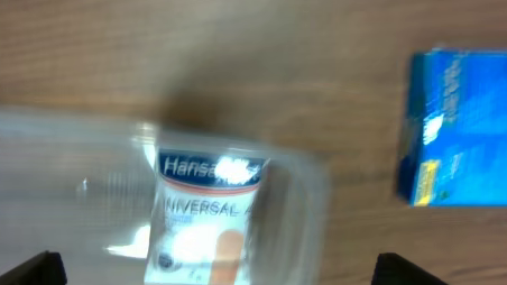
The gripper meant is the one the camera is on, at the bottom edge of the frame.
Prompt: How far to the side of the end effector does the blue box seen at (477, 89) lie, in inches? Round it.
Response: right 7 inches

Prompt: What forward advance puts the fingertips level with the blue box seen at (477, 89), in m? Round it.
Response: 0.17 meters

